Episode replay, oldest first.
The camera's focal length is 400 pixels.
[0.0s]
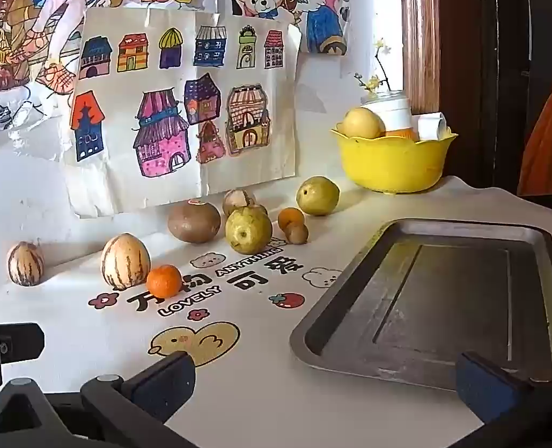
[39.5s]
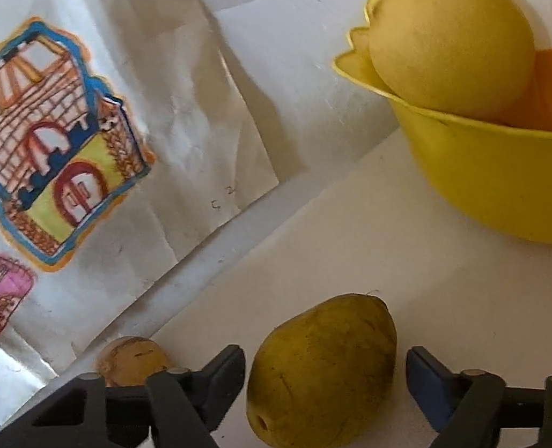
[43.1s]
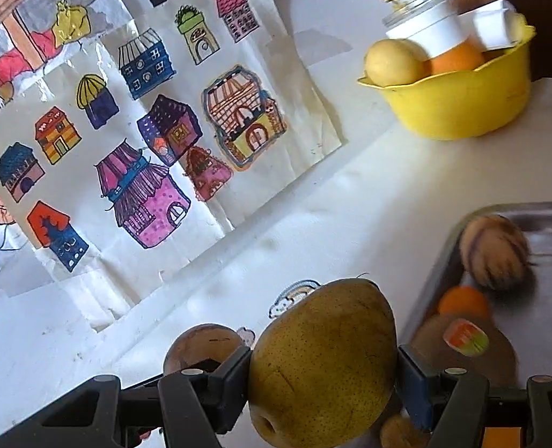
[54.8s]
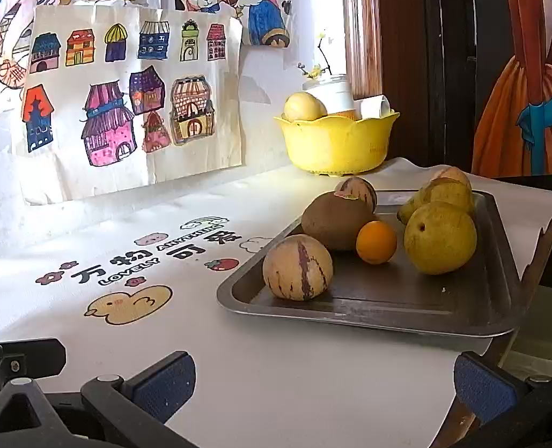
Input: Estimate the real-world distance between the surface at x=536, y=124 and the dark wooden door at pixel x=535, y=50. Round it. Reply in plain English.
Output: The surface at x=536, y=124 and the dark wooden door at pixel x=535, y=50 are 9 in apart.
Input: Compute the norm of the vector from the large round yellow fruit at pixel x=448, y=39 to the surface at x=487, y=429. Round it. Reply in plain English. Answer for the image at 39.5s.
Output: In the real scene, the large round yellow fruit at pixel x=448, y=39 and the surface at x=487, y=429 are separated by 4 in, point to point.
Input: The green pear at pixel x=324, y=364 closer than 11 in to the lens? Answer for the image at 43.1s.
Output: yes
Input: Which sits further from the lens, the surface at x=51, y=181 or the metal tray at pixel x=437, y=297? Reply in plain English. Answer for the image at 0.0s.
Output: For the metal tray at pixel x=437, y=297 versus the surface at x=51, y=181, the deeper object is the surface at x=51, y=181.
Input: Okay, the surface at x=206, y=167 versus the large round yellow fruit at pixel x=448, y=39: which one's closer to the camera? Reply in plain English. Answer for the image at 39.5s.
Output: Weighing the surface at x=206, y=167 against the large round yellow fruit at pixel x=448, y=39 for camera distance, the nearer is the large round yellow fruit at pixel x=448, y=39.
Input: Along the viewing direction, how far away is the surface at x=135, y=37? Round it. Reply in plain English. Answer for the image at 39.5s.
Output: Relative to the camera, the surface at x=135, y=37 sits at a depth of 6 in.
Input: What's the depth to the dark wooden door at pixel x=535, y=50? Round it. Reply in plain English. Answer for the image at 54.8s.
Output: Along the camera's viewing axis, the dark wooden door at pixel x=535, y=50 is 34 in out.
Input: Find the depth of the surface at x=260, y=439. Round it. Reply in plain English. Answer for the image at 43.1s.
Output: From where the picture was taken, the surface at x=260, y=439 is about 10 in away.
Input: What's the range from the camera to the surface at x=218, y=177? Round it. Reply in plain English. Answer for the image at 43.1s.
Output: The estimated depth of the surface at x=218, y=177 from the camera is 17 in.
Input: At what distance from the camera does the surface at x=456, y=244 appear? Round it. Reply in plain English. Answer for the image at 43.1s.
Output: The surface at x=456, y=244 sits 11 in from the camera.
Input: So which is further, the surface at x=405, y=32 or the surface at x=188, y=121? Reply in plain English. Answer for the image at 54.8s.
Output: Of the two, the surface at x=405, y=32 and the surface at x=188, y=121, the farther is the surface at x=405, y=32.
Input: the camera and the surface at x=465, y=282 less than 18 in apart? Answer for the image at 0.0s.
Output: yes
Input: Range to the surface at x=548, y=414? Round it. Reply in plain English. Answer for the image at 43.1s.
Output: Relative to the camera, the surface at x=548, y=414 sits at a depth of 2 in.
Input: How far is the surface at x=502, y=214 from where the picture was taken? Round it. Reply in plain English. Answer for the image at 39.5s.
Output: Relative to the camera, the surface at x=502, y=214 sits at a depth of 6 in.
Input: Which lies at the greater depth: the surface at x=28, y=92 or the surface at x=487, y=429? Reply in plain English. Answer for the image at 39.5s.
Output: Looking at the surface at x=28, y=92 and the surface at x=487, y=429, the one further back is the surface at x=28, y=92.
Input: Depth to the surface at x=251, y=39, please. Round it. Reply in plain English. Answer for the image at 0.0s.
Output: The estimated depth of the surface at x=251, y=39 from the camera is 22 in.
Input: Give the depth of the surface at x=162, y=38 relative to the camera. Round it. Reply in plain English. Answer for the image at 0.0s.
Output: The camera is separated from the surface at x=162, y=38 by 18 in.
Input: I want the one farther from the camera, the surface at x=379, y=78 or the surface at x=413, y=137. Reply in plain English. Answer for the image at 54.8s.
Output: In terms of distance to the camera, between the surface at x=379, y=78 and the surface at x=413, y=137 the larger belongs to the surface at x=413, y=137.
